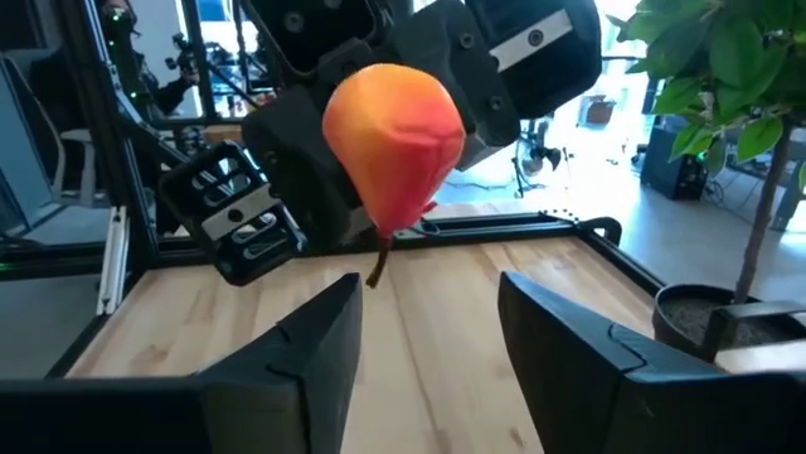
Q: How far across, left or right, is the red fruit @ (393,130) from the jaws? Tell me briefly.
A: About 1.2 centimetres to the left, I think.
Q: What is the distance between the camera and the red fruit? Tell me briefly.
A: Depth: 7.6 centimetres.
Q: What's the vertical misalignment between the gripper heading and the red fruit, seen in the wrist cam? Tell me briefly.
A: Should be 4.5 centimetres up.
